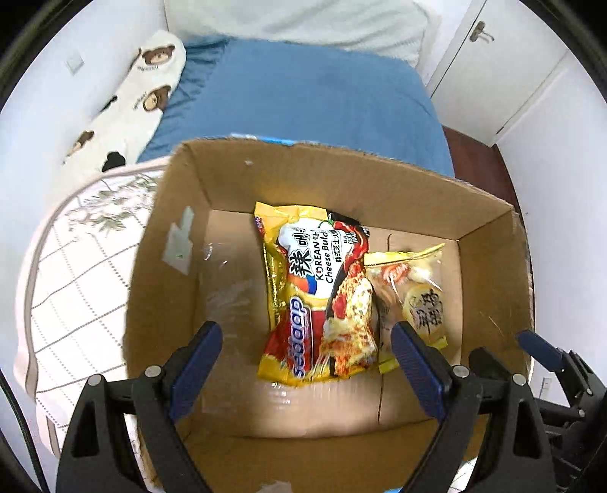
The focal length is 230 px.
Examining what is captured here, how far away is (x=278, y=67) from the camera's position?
779 mm

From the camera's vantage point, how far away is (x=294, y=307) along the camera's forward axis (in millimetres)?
182

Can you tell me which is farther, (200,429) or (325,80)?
(325,80)

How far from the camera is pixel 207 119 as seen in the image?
0.679m

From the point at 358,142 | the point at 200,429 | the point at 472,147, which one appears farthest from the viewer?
the point at 472,147

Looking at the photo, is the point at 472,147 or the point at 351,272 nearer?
the point at 351,272

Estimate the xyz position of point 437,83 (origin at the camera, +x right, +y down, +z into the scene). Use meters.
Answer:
(0.911, -1.195, 1.083)

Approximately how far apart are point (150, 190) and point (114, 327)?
16.7cm

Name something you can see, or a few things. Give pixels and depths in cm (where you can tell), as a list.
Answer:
- egg biscuit bag (417, 296): 19.6 cm
- quilted mat (76, 265)
- noodle packet (318, 296): 19.0 cm
- open cardboard box (341, 178): 17.7 cm

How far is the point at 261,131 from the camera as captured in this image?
68.0 centimetres

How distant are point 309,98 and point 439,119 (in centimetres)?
134.1

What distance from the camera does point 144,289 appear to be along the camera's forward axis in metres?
0.121

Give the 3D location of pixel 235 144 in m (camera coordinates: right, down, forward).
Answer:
(-0.049, -0.077, 0.143)

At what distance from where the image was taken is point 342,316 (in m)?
0.191

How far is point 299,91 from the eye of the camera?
74.4 centimetres

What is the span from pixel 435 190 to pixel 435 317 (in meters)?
0.118

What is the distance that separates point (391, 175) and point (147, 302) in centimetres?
19.9

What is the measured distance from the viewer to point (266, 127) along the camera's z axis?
2.250 feet
